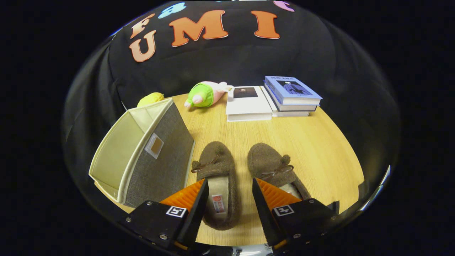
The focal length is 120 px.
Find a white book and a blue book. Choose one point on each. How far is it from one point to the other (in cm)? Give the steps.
White book: pixel (247, 104), depth ≈ 42.6 cm
Blue book: pixel (293, 92), depth ≈ 34.2 cm
Offset in the image plane ≈ 15.8 cm
Depth offset = 42.6 - 34.2 = 8.4 cm
Distance = √(offset in the image plane² + depth offset²) = √(15.8² + 8.4²) = 17.9 cm
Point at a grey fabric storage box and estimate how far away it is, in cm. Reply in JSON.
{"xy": [139, 167], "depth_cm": 12.4}
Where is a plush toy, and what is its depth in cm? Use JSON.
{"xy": [207, 91], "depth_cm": 41.6}
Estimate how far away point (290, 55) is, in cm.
49.7
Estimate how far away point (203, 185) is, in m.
0.118
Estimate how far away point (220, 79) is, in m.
0.670
